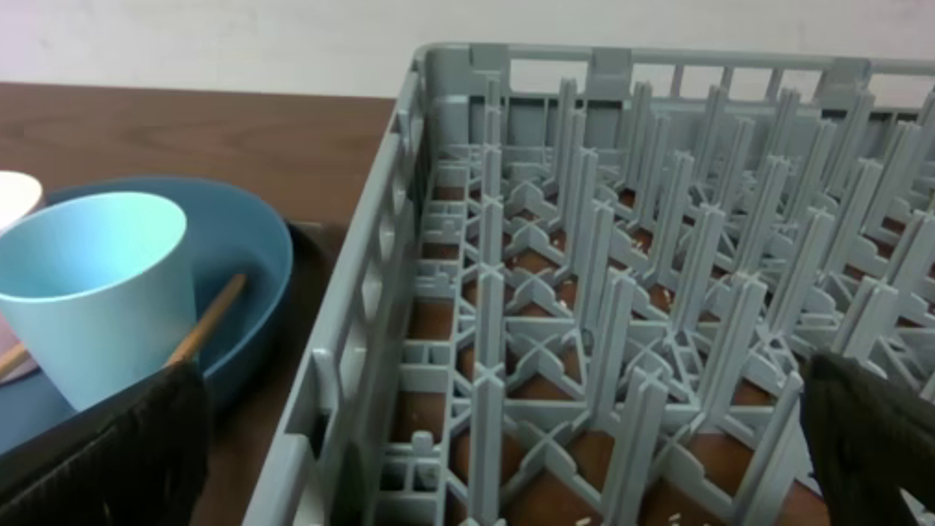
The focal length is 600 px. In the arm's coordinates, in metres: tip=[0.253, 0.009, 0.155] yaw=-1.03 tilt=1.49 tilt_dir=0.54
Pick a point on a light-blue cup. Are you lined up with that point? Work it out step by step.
Light-blue cup: pixel (84, 275)
Going straight down, the gripper lands: below the picture
Offset right in the picture ~ -0.193 m
Offset up in the picture ~ 0.159 m
Picture right, in the arm's axes = (cos(yaw), sin(yaw)) = (cos(-1.03), sin(-1.03)) = (0.515, -0.857)
Picture up, in the arm's axes = (-sin(yaw), cos(yaw)) = (0.857, 0.515)
Move = offset right * picture right + offset up * picture up = -0.193 * (0.515, -0.857) + 0.159 * (0.857, 0.515) = (0.037, 0.247) m
New position = tip + move = (0.253, 0.009) + (0.037, 0.247) = (0.290, 0.256) m
Length of the move = sqrt(0.037**2 + 0.247**2) = 0.250 m
Lined up (within 0.02 m)? 0.250 >= 0.02, so no
